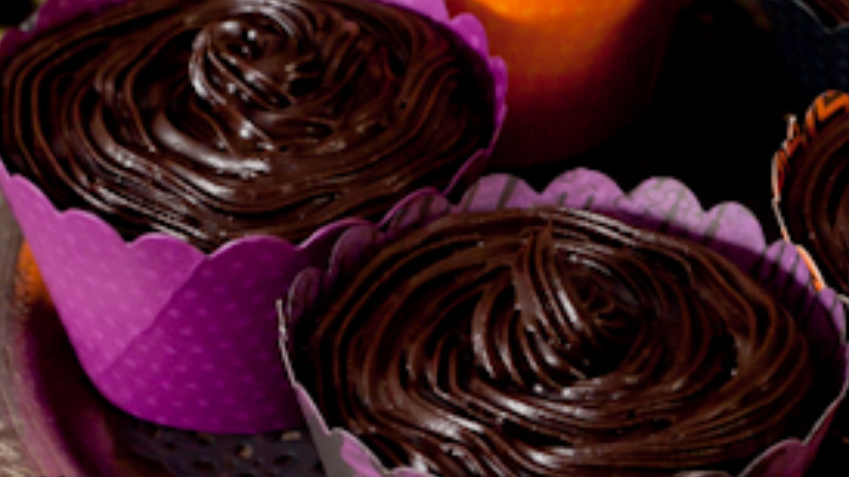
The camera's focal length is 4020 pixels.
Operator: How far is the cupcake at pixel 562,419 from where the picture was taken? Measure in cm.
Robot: 55.1
